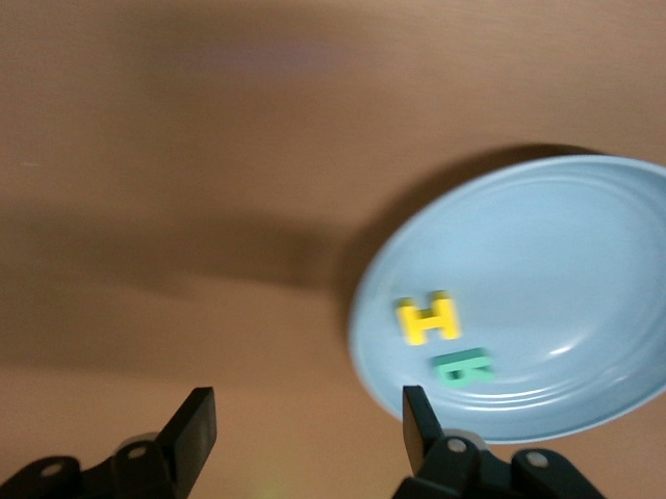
offset to the round sky-blue plastic plate at (x=583, y=208), gripper frame (millimeters) = right: 136, up: 76, forward: 46
